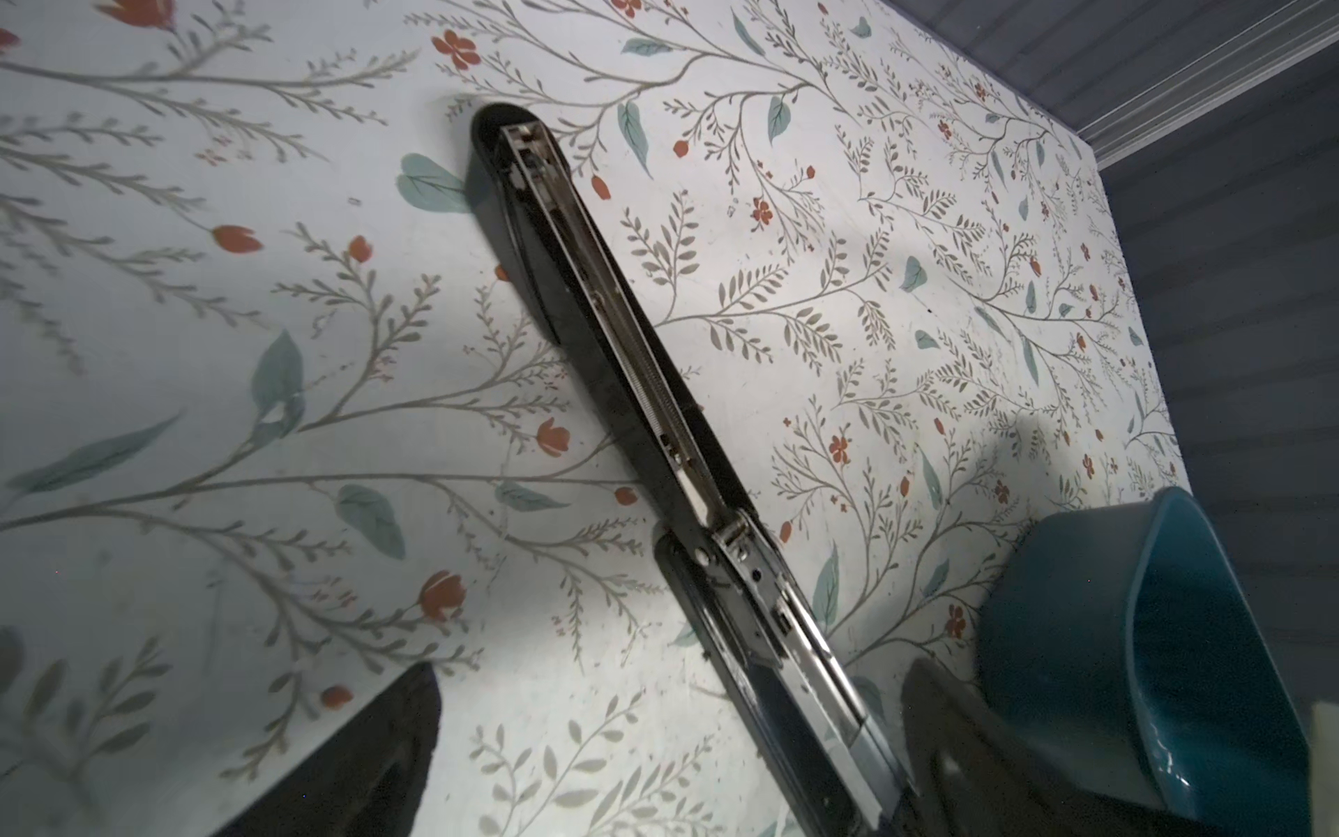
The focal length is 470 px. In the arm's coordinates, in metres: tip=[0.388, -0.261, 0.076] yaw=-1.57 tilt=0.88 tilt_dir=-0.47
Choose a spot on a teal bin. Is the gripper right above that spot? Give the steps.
Teal bin: at (1123, 658)
Where the gripper would land: (569, 648)
Error right in the picture ≈ 0.201 m
Error up in the picture ≈ -0.010 m
Picture right, in the arm's axes = (cos(yaw), sin(yaw)) = (cos(-1.57), sin(-1.57)) = (0.001, -1.000)
Picture up, in the arm's axes = (-sin(yaw), cos(yaw)) = (1.000, 0.001)
Move = error right × picture right + error up × picture up = 0.201 × (0.001, -1.000) + (-0.010) × (1.000, 0.001) = (-0.010, -0.201) m
New position = tip + move = (0.388, -0.261) + (-0.010, -0.201) = (0.378, -0.462) m
Distance to move = √((-0.010)² + (-0.201)²) = 0.201 m
Lined up (within 0.02 m)? 0.201 ≥ 0.02, so no
